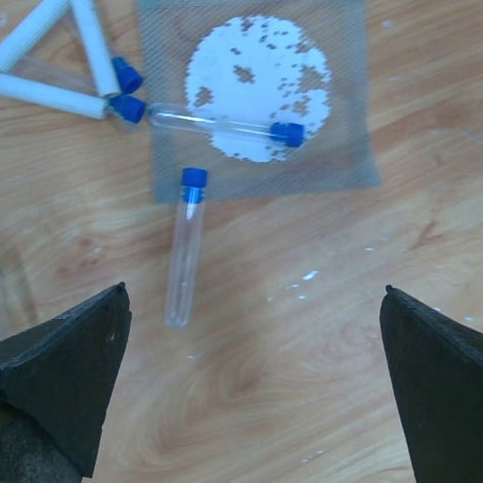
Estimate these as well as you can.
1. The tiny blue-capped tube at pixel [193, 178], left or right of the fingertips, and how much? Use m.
left: 0.032m
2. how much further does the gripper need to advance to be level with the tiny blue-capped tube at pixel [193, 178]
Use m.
0.085m
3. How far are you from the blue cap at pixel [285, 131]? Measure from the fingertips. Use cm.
12.1cm
